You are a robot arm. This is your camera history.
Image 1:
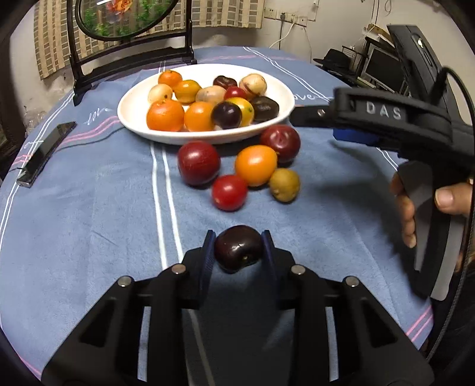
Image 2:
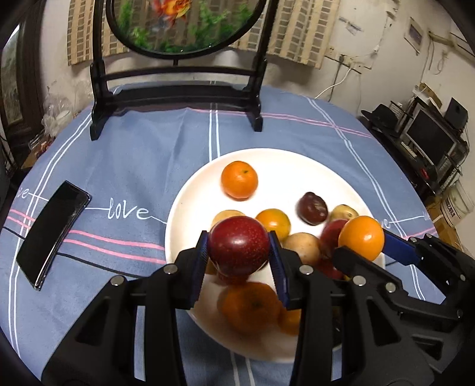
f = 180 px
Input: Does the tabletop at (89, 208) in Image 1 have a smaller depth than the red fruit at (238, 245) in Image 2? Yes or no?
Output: No.
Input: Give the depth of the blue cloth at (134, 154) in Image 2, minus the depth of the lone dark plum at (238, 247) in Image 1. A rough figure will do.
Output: 14 centimeters.
